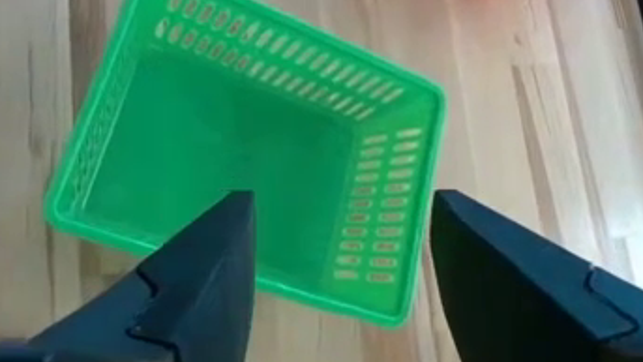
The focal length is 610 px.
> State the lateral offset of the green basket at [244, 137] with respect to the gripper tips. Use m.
0.035 m to the left.
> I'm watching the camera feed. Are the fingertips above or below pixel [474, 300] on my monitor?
Above.
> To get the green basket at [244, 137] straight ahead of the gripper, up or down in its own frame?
Down.
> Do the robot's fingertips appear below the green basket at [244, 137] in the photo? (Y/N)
Y.
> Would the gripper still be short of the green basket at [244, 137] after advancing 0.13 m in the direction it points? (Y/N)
Y.
